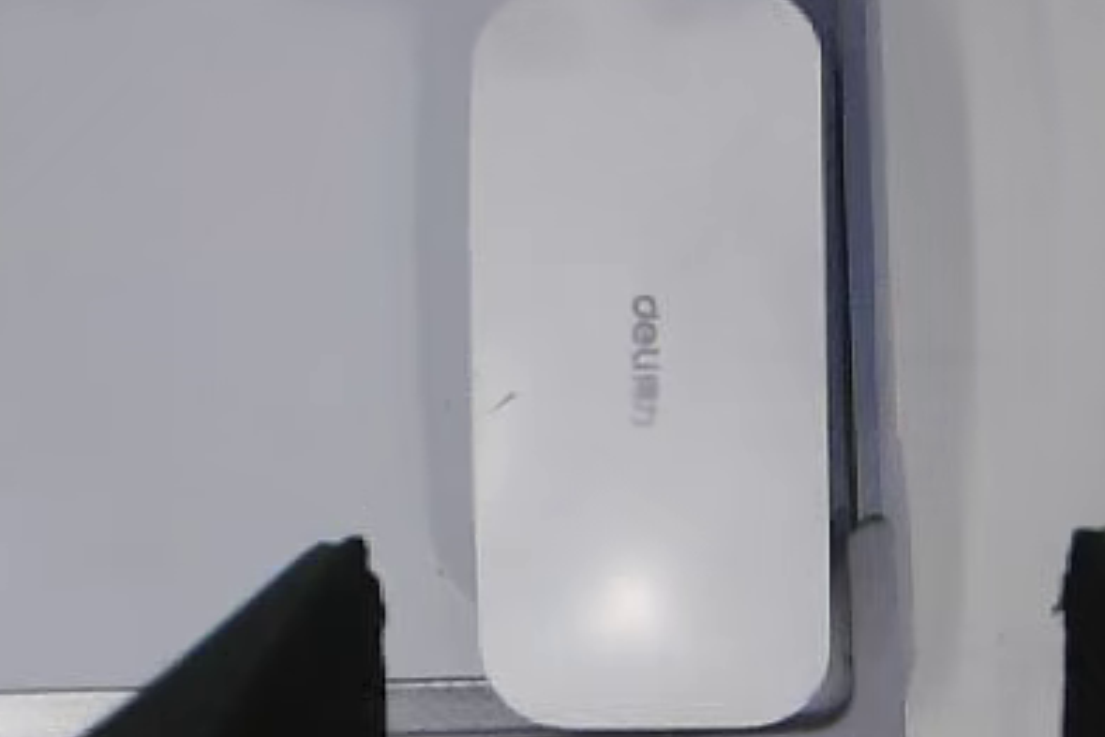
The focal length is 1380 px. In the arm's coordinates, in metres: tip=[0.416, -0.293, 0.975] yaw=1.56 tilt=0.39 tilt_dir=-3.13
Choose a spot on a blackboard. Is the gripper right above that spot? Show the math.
Blackboard: pixel (164, 274)
Going straight down, the gripper lands at: (711, 461)
Offset right in the image ≈ -0.106 m
Offset up in the image ≈ 0.033 m
Image right, in the arm's axes = (cos(yaw), sin(yaw)) = (cos(1.56), sin(1.56)) = (0.011, 1.000)
Image up, in the arm's axes = (-sin(yaw), cos(yaw)) = (-1.000, 0.011)
Move = offset right × image right + offset up × image up = -0.106 × (0.011, 1.000) + 0.033 × (-1.000, 0.011) = (-0.034, -0.106) m
Goal = tip + move = (0.416, -0.293) + (-0.034, -0.106) = (0.382, -0.399) m
Distance to move = √((-0.034)² + (-0.106)²) = 0.111 m
Lined up (within 0.02 m)? 0.111 ≥ 0.02, so no
